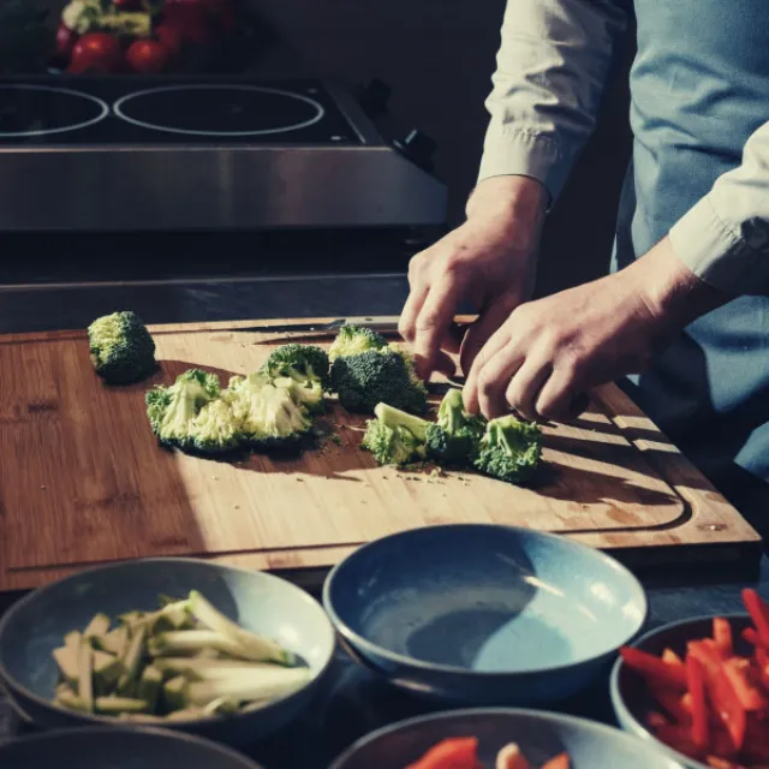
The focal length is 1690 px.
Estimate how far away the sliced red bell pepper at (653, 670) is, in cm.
96.5
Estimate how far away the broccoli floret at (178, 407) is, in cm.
137.0
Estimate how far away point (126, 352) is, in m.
1.46
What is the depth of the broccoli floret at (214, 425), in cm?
133.8
